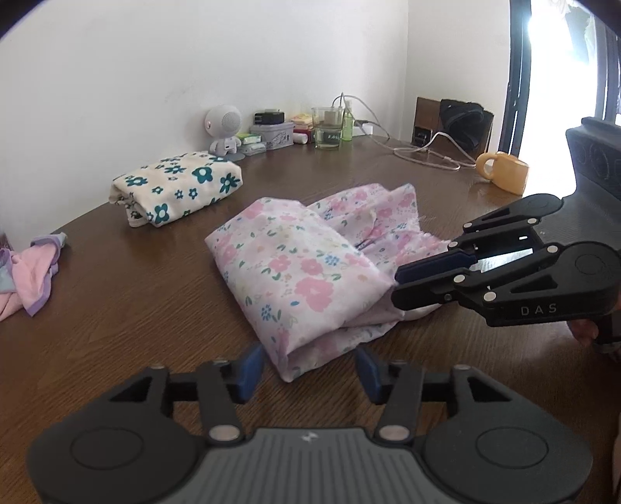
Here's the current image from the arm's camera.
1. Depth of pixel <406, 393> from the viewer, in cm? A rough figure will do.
8cm
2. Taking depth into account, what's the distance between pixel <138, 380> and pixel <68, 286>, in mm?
272mm
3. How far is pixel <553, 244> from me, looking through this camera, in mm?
127mm
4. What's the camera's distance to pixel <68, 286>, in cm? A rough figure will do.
24cm
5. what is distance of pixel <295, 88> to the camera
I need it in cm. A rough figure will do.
73cm
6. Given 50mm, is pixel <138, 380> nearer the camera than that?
No
